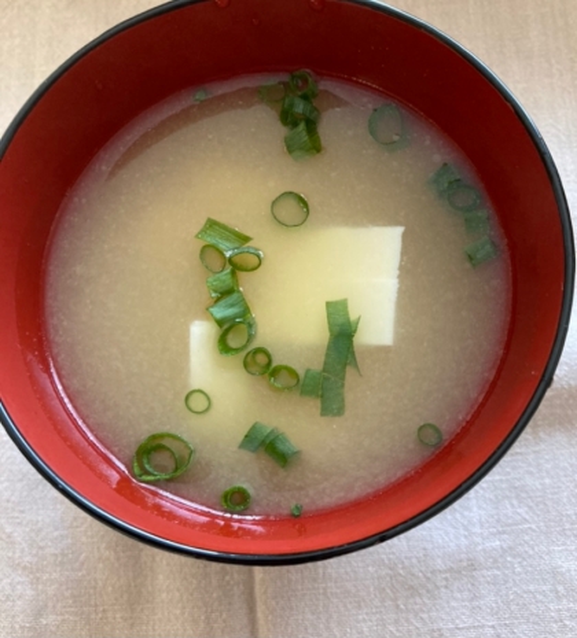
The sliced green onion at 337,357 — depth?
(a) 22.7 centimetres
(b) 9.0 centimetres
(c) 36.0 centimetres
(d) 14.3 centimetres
(a) 22.7 centimetres
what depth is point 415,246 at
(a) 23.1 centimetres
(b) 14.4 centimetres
(a) 23.1 centimetres
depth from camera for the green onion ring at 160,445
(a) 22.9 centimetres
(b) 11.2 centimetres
(a) 22.9 centimetres
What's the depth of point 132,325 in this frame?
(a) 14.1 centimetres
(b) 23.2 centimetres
(b) 23.2 centimetres
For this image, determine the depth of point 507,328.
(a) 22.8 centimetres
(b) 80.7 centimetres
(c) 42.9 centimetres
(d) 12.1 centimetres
(a) 22.8 centimetres
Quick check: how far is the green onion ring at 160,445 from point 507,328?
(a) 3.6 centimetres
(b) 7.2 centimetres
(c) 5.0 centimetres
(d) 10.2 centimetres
(b) 7.2 centimetres
